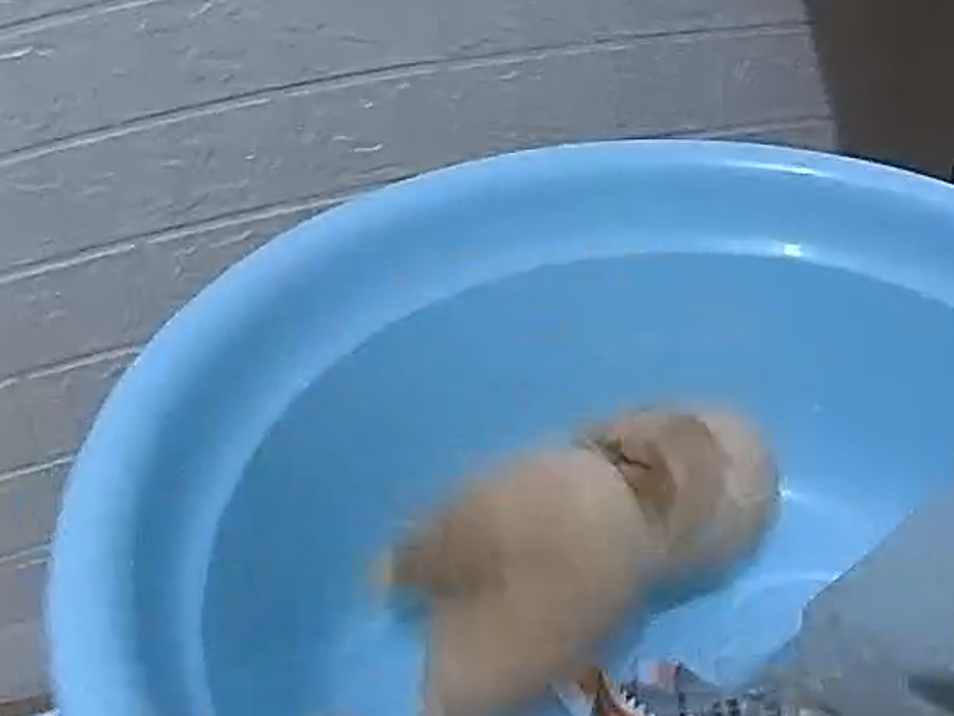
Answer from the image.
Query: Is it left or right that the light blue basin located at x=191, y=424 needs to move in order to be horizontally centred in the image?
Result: Right.
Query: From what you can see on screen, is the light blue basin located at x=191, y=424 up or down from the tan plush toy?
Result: Up.
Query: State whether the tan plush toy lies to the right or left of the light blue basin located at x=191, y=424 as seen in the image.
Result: Right.
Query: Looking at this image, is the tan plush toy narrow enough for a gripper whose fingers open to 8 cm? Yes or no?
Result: Yes.
